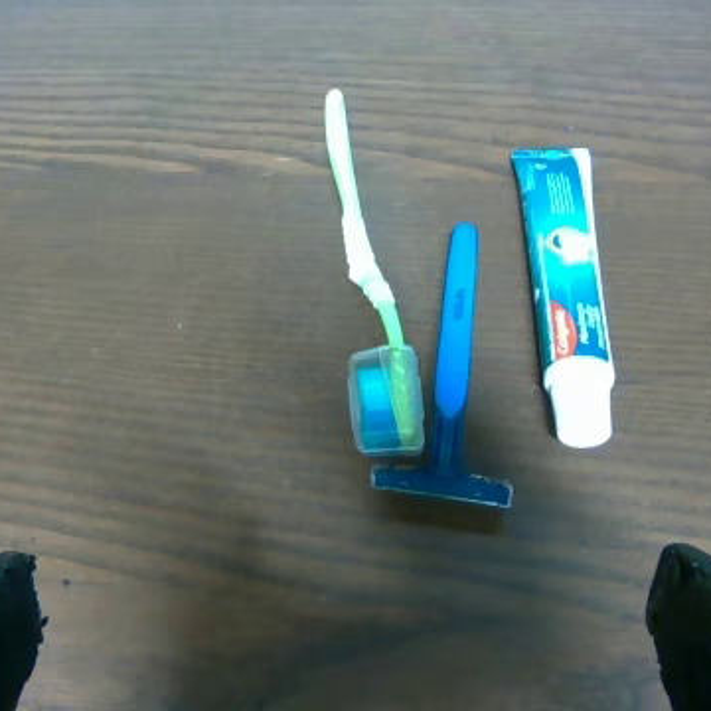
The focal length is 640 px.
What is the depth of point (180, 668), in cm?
17.9
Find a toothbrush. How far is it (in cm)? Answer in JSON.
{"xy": [362, 267], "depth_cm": 25.1}
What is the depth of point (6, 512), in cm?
20.7
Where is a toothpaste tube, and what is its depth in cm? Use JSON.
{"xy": [552, 168], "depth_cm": 25.6}
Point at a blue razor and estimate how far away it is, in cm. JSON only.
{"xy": [437, 480], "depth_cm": 19.5}
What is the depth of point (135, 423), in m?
0.222
